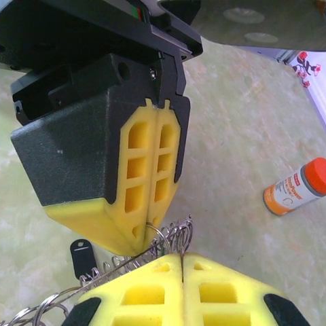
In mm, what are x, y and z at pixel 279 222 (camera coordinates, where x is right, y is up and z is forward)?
(191, -98, 423)

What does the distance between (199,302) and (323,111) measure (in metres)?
0.766

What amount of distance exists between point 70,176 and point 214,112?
0.428 meters

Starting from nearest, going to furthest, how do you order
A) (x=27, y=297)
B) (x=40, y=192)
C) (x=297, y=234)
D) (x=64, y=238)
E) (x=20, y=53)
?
(x=20, y=53) < (x=40, y=192) < (x=27, y=297) < (x=64, y=238) < (x=297, y=234)

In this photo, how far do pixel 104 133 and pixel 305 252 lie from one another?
44.2 centimetres

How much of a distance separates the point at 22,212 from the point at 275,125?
495 mm

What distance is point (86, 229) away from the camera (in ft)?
0.342

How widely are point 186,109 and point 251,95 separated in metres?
0.505

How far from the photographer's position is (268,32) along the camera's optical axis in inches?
3.10

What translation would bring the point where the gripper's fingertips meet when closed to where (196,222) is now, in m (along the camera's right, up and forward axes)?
(0.040, -0.045, 0.268)

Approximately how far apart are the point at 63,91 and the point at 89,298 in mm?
70

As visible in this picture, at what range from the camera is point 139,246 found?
110 mm

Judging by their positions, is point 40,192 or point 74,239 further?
point 74,239

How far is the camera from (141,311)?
0.059 m

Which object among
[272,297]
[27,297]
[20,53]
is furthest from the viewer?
[27,297]

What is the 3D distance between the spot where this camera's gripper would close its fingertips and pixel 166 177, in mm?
40

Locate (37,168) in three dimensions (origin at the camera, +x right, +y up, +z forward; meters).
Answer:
(-0.048, -0.002, 0.104)

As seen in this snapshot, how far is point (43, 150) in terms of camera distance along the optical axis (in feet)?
0.329

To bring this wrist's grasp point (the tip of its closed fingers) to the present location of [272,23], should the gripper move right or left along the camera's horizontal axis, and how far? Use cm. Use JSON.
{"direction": "right", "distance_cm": 2.4}

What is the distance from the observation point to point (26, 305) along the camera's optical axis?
245mm

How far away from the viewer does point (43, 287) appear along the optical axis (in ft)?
0.842

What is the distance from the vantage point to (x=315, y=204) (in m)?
0.483

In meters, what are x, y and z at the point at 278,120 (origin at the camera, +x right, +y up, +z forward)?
(0.257, 0.094, 0.571)

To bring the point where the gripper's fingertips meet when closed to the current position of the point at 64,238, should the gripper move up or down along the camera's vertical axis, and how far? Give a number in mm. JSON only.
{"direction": "down", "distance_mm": 44}

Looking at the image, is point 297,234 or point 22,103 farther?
point 297,234

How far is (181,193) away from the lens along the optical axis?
1.226ft
